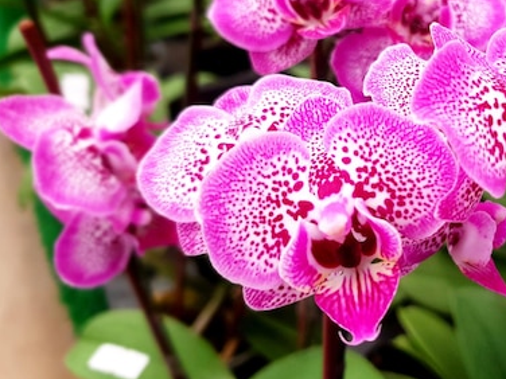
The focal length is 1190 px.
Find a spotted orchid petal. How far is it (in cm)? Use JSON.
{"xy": [255, 207], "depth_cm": 41.3}
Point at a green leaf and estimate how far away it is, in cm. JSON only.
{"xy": [155, 368], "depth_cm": 73.7}
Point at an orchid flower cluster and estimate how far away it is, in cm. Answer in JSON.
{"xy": [373, 174], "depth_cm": 41.4}
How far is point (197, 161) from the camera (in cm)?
43.4
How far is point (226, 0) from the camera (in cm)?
52.9
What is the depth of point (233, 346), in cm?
85.3
